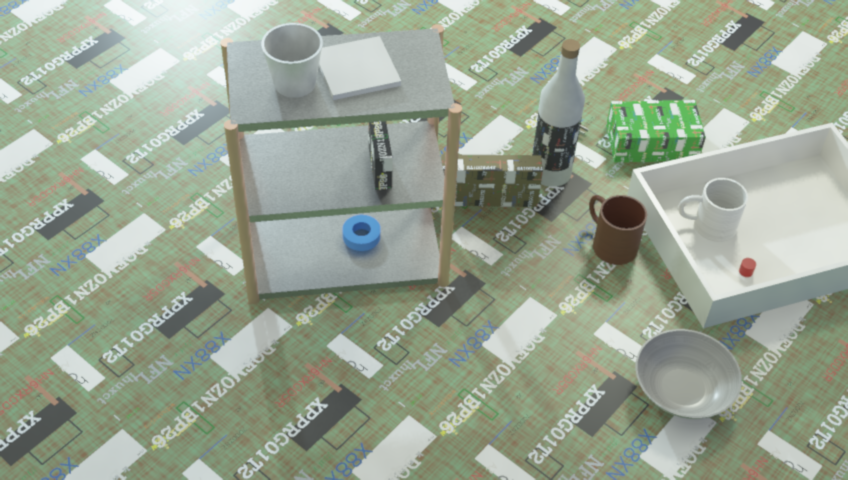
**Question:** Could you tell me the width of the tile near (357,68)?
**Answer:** I'd say 0.10 m.

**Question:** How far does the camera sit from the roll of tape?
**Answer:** 2.02 m from the camera.

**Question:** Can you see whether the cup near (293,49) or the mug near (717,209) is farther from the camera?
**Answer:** That would be the mug.

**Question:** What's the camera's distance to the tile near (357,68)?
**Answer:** Maybe 1.73 m.

